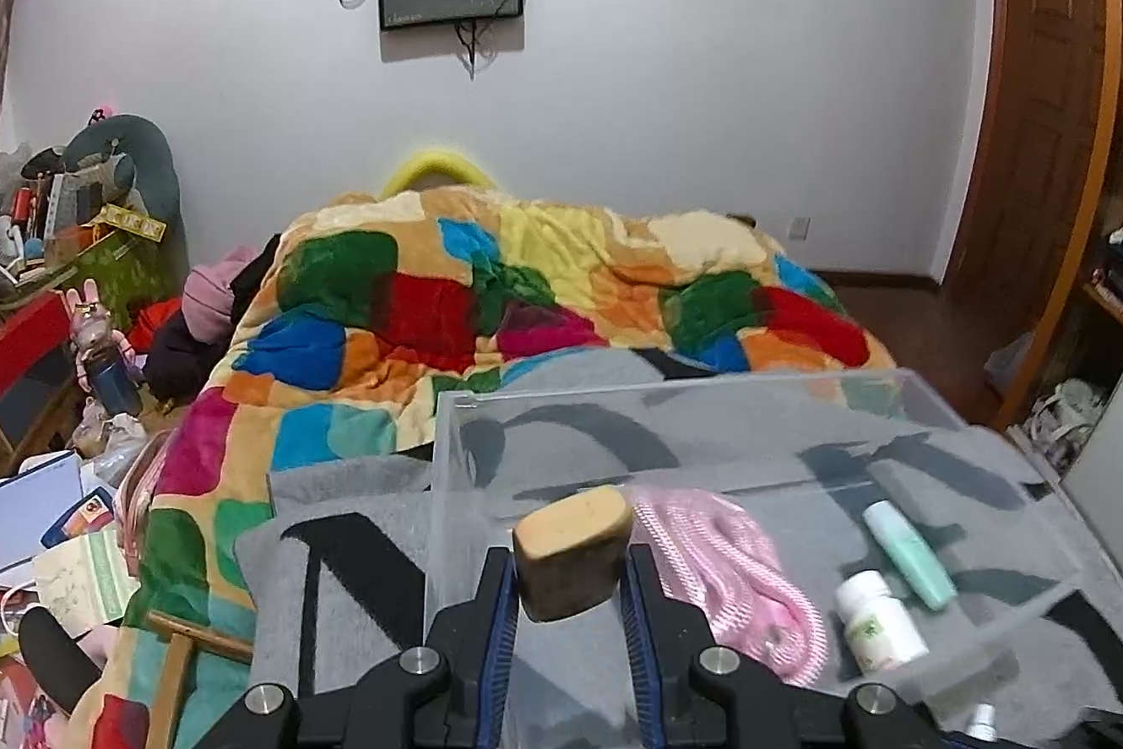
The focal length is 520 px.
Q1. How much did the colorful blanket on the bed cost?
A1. The photo can't show what the blanket cost.

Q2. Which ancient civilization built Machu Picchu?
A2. The Inca

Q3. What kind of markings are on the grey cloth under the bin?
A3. Large dark letter-like shapes

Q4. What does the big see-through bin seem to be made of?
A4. Clear plastic

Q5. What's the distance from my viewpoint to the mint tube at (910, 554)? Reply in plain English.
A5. Estimated at 221 mm.

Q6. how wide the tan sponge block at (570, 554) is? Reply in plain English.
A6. That'd be about 26 mm.

